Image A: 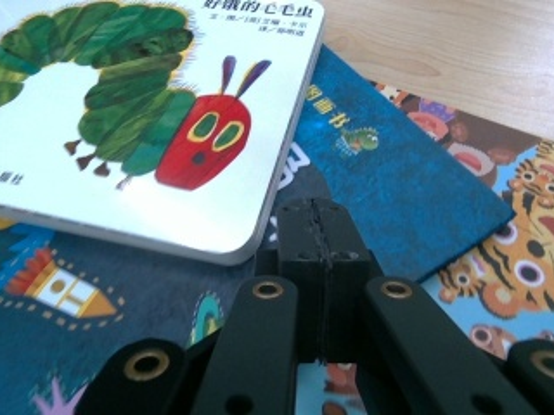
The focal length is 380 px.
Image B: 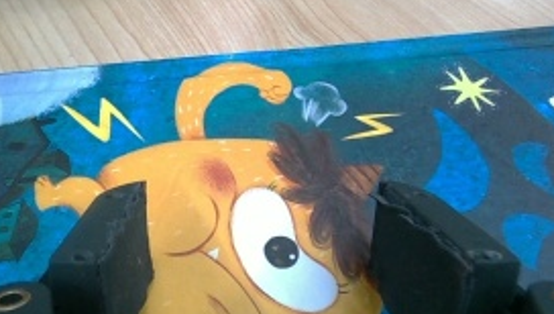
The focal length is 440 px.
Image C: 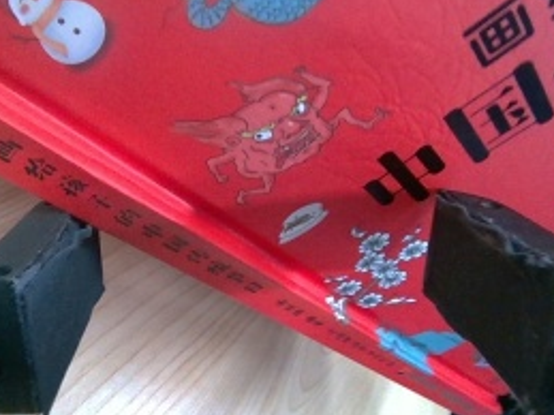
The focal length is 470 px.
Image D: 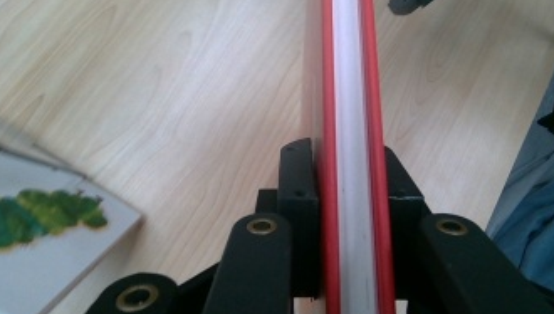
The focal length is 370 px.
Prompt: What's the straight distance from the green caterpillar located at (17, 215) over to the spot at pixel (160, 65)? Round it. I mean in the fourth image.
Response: approx 16 cm

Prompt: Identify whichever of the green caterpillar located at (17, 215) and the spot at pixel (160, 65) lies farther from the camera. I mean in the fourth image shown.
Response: The spot at pixel (160, 65) lies farther out.

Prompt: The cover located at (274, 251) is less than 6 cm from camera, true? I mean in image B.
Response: No

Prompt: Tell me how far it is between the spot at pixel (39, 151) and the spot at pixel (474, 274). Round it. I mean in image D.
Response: They're about 32 cm apart.

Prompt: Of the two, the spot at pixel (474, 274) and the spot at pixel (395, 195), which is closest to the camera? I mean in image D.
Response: Closer: the spot at pixel (474, 274)

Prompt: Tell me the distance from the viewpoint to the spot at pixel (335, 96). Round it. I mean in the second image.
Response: Roughly 14 cm from the viewpoint.

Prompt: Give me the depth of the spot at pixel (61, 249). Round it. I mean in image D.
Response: 22 cm.

